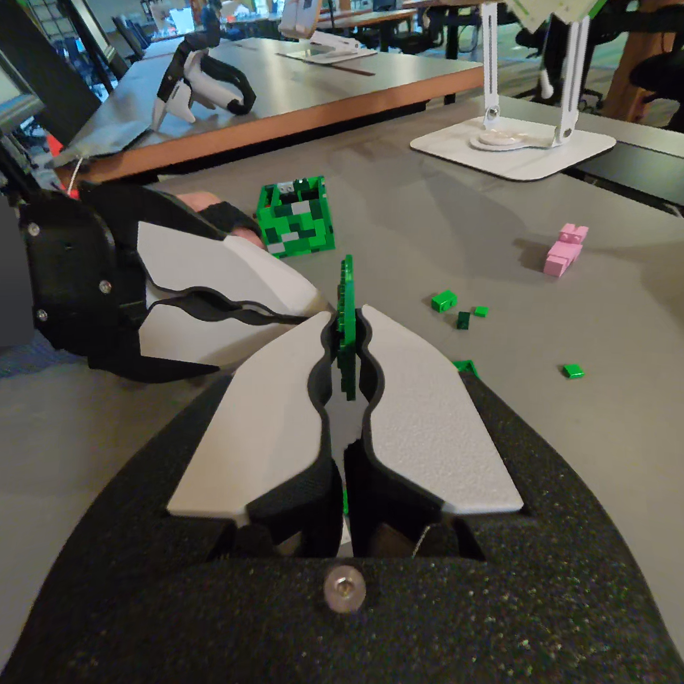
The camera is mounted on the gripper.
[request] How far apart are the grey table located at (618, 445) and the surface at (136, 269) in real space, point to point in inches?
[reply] Roughly 9.9 inches.
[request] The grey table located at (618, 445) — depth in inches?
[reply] 6.9 inches from the camera.
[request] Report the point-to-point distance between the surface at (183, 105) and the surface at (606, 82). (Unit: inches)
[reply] The distance is about 133.9 inches.
